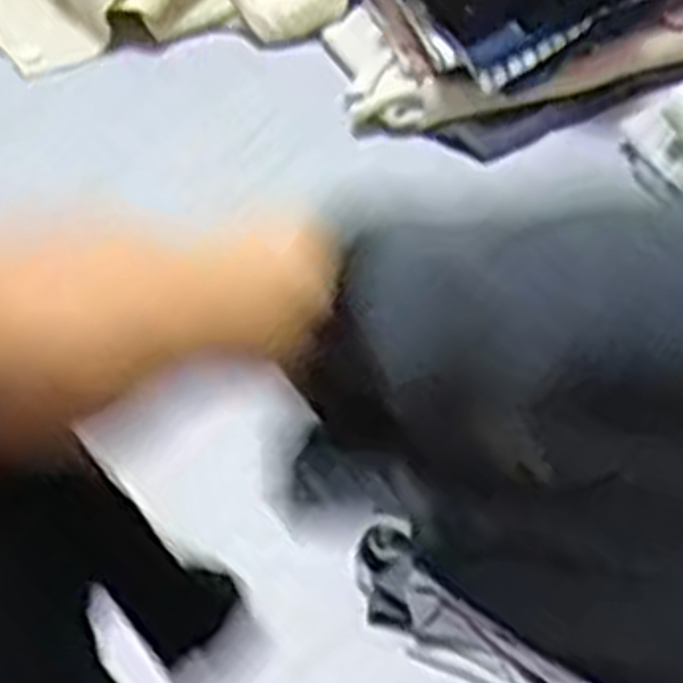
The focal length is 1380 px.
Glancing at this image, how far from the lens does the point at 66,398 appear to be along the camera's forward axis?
38.0 centimetres

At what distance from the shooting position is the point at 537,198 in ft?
4.086

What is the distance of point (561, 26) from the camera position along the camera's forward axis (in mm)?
1206

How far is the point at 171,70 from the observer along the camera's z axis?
1.329m

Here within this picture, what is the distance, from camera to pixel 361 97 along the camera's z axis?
1.276 m

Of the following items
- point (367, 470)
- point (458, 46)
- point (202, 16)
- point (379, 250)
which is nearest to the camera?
point (379, 250)

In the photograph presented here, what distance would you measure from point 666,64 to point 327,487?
3.232 feet

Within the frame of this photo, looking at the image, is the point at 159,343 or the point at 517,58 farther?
the point at 517,58

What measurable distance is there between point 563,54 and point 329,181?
0.792ft

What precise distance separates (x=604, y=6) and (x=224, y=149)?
37.6 centimetres

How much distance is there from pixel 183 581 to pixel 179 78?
36.08 inches

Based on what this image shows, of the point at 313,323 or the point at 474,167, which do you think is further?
the point at 474,167

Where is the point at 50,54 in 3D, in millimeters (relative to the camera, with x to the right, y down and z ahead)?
(-280, -277, 1343)

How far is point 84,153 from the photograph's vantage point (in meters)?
1.296

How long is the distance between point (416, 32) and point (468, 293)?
935mm

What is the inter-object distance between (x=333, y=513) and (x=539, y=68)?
35.24 inches

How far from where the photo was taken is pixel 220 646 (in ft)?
1.617

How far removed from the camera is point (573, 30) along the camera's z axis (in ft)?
3.977

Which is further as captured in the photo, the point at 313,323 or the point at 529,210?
the point at 529,210

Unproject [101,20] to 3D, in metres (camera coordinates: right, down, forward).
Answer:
(-0.229, -0.307, 1.329)

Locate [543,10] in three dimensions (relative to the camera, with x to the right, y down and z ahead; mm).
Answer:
(177, -289, 1191)

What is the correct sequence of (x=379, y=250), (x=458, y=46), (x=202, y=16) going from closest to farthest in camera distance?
(x=379, y=250)
(x=458, y=46)
(x=202, y=16)

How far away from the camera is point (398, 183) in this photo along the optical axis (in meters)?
1.258
